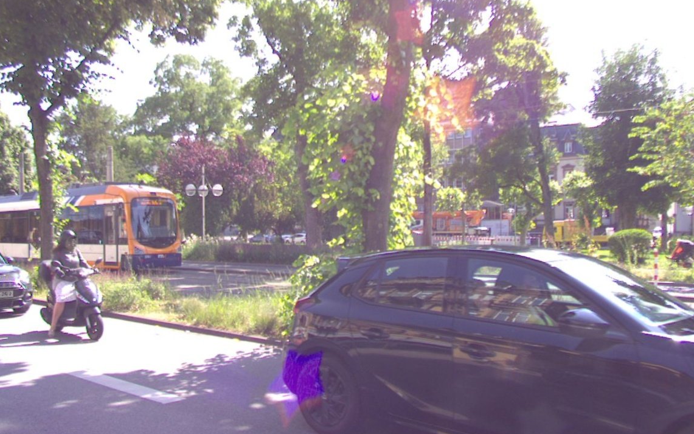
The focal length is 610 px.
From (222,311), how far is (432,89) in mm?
4689

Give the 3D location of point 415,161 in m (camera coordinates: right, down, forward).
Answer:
(1.05, -0.83, 9.43)

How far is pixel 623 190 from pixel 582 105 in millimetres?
6856

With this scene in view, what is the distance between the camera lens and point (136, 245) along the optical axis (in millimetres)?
20956

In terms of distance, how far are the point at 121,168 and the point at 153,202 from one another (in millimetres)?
28387

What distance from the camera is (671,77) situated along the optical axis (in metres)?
40.9

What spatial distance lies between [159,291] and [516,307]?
32.5ft

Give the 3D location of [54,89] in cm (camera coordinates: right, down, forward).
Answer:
(-728, -308, 1466)

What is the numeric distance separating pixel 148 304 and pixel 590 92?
132 ft

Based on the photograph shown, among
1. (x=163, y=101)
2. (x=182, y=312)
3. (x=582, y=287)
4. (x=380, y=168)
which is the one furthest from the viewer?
(x=163, y=101)

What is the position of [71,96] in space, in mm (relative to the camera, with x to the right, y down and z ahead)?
(-6904, -2935, 14770)

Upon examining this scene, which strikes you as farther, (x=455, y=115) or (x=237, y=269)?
(x=237, y=269)

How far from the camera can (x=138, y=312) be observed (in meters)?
11.3

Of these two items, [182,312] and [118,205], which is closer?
[182,312]

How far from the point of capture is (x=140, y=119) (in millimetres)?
62462

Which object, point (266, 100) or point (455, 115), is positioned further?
point (266, 100)

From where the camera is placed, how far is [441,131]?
8.92 meters

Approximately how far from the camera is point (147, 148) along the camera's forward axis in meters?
55.5

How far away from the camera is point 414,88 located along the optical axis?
8.60 metres

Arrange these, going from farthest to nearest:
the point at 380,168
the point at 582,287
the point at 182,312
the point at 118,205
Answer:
the point at 118,205 > the point at 182,312 > the point at 380,168 > the point at 582,287

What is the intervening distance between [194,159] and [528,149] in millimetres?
22913

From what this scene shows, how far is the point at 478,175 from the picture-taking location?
141ft

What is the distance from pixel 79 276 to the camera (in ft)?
29.0
